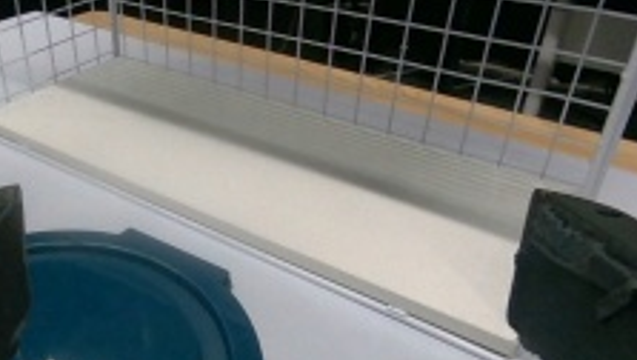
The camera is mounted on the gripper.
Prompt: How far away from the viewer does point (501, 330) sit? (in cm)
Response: 29.9 centimeters

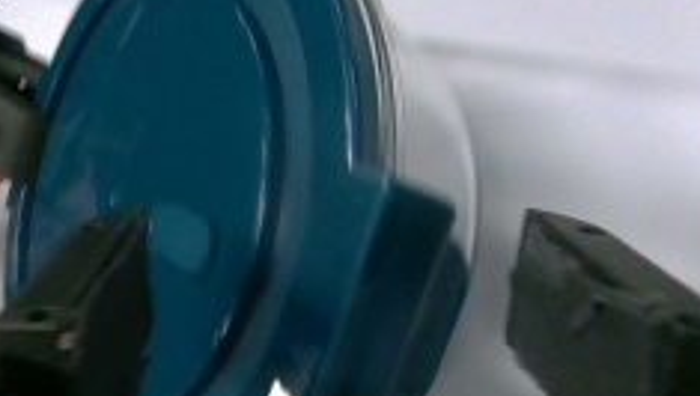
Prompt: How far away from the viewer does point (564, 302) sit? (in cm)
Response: 9.2 centimeters

